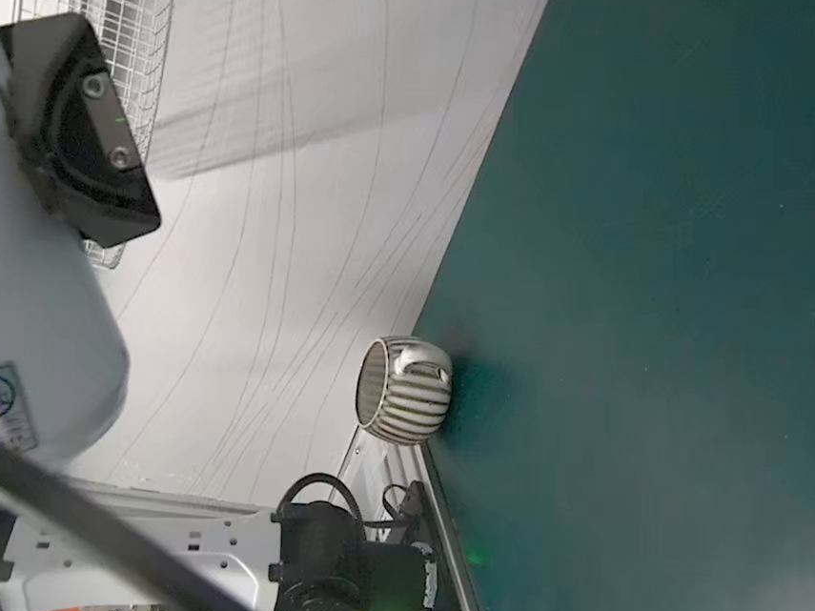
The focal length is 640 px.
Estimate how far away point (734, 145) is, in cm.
36.8
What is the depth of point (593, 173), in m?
0.490
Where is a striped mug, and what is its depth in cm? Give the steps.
Location: (405, 374)
Edges: (396, 443), (411, 338)
Span in the image = √((411 - 396)² + (443 - 338)²) = 106 px
True span ≈ 9.9 cm
Distance = focal length · true span / span in the image = 640 · 9.9 / 106 = 59.8 cm
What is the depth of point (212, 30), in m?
0.614
